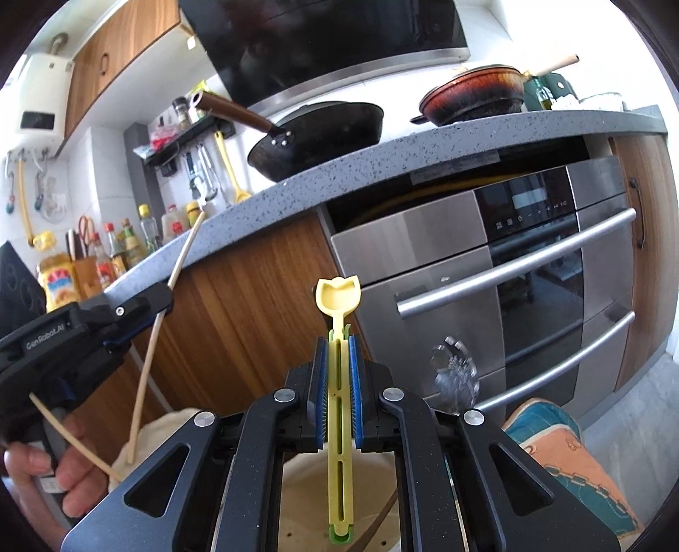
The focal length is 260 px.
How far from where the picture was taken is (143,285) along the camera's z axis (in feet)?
1.12

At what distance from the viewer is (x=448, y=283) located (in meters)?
0.33

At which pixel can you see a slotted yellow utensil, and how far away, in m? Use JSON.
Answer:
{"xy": [338, 365], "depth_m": 0.109}

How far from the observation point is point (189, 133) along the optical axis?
739 millimetres

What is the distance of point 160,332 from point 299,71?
2.843ft

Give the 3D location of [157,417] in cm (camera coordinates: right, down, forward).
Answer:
(-39.4, 29.5, 40.5)

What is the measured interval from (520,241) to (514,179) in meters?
0.09

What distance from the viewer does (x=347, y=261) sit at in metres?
0.33

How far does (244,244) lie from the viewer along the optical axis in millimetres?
339

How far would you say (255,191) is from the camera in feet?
2.86

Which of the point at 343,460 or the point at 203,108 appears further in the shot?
the point at 203,108

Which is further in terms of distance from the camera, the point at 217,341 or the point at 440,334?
the point at 217,341

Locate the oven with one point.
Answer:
(531, 272)

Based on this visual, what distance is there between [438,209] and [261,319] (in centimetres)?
28.6

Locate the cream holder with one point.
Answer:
(374, 505)

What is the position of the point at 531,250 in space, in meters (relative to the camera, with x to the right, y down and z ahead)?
(0.279, -0.044, 0.305)

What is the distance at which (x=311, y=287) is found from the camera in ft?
1.14

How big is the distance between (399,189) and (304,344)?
0.29 m

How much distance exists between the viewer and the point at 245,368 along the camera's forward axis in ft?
1.28
